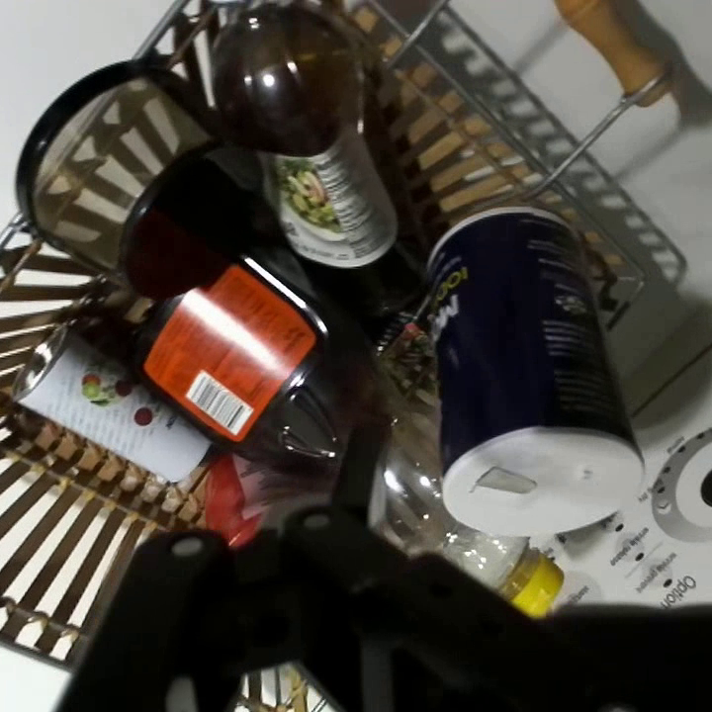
> Asked to hand over the right-hand one of the two as seen in the picture, which would you give, the bottle located at (287, 57) or the smooth navy canister?
the smooth navy canister
> Using pixel coordinates with the origin at the top-left corner, does the bottle located at (287, 57) have a smaller x value than the smooth navy canister?
yes
